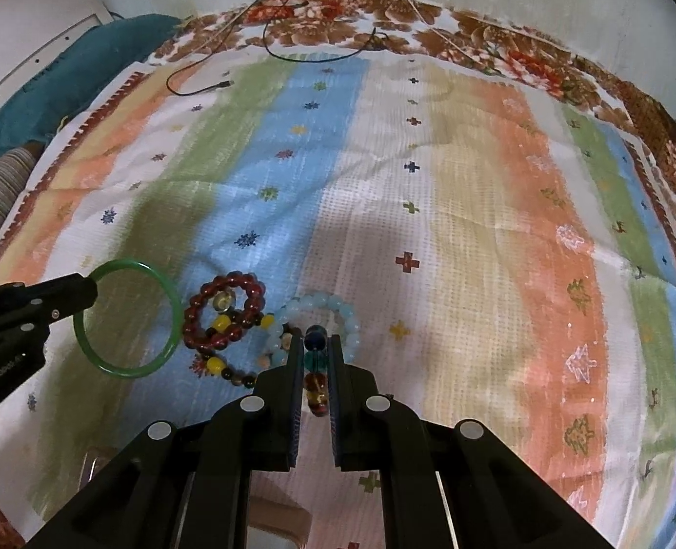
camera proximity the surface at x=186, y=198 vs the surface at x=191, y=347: The surface at x=191, y=347.
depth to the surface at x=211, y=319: 0.225 m.
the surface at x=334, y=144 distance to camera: 0.323 m.
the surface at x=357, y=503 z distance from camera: 0.158 m.
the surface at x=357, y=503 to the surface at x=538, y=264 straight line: 0.255 m.
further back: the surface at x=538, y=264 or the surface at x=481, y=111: The surface at x=481, y=111.
